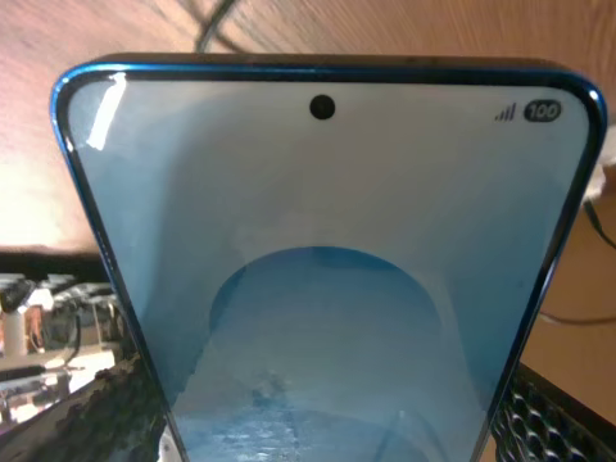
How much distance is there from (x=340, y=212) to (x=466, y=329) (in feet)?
0.110

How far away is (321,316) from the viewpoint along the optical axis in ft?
0.251

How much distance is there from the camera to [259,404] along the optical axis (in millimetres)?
91

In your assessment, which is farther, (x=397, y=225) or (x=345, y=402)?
(x=345, y=402)

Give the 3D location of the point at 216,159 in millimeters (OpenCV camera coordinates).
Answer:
(-13, -10, 62)

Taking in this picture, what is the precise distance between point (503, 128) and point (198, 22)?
0.542ft

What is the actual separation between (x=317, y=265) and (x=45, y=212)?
32.8 cm

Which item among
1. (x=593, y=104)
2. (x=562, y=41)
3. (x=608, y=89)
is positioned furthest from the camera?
(x=608, y=89)

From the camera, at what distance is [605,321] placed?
695mm

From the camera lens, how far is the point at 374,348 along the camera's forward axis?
0.262 feet

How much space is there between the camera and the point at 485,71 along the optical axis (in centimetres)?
5.1

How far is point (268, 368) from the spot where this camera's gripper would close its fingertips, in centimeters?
1.8

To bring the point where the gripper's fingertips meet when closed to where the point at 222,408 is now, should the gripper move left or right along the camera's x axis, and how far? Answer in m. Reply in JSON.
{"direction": "left", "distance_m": 0.024}

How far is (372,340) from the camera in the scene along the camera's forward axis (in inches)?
3.11

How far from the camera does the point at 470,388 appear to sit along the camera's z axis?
0.273 ft

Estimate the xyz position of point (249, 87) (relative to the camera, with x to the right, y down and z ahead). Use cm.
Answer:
(-0.8, -1.9, 5.6)

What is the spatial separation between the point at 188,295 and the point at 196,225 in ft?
0.051

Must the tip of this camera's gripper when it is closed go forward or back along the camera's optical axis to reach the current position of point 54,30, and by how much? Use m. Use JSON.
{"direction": "forward", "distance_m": 0.077}

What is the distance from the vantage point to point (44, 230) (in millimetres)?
364

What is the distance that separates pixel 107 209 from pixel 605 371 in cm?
85.8

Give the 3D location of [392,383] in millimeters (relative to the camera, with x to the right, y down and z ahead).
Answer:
(17, 31, 85)

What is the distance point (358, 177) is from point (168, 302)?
0.042 meters

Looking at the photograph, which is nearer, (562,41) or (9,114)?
(9,114)

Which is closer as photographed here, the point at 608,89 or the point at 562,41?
the point at 562,41

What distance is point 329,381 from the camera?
3.39 inches

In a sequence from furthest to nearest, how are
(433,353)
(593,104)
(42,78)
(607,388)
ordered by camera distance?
(607,388), (42,78), (433,353), (593,104)

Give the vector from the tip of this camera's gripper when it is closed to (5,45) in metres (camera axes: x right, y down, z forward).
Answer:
(-0.127, -0.109, 0.080)
